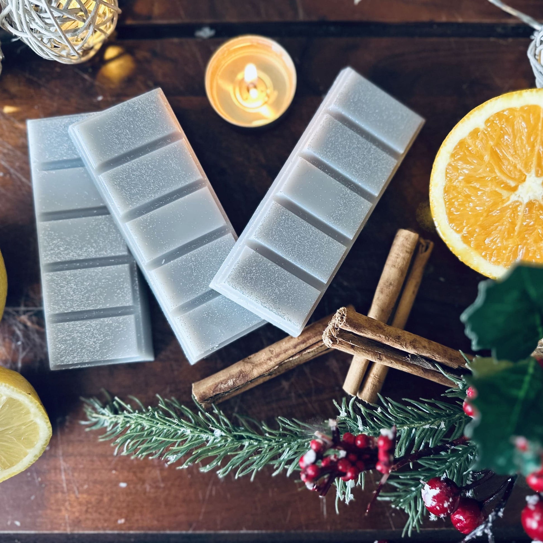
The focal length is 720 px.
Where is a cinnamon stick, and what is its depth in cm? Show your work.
Pixel: (385, 297)
Edges: (348, 393), (410, 230)
Apparent span = √((410 - 348)² + (393 - 230)²) = 174 px
Physical span ≈ 7.5 cm
Depth = focal length × physical span / apparent span = 720 × 7.5 / 174 = 31.0 cm
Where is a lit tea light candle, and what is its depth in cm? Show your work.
Pixel: (251, 80)
Edges: (228, 120), (272, 40)
Apparent span = √((272 - 228)² + (120 - 40)²) = 91 px
Physical span ≈ 4.1 cm
Depth = focal length × physical span / apparent span = 720 × 4.1 / 91 = 32.4 cm
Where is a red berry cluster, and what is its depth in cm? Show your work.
Pixel: (345, 457)
Edges: (302, 469), (394, 444)
Apparent span = √((394 - 302)² + (469 - 444)²) = 95 px
Physical span ≈ 3.3 cm
Depth = focal length × physical span / apparent span = 720 × 3.3 / 95 = 25.0 cm
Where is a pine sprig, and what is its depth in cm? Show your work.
Pixel: (291, 441)
Edges: (87, 428), (475, 452)
Apparent span = √((475 - 87)² + (452 - 428)²) = 389 px
Physical span ≈ 16.0 cm
Depth = focal length × physical span / apparent span = 720 × 16.0 / 389 = 29.6 cm
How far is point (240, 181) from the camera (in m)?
0.325
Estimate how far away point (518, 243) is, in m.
0.294
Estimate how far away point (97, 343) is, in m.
0.308
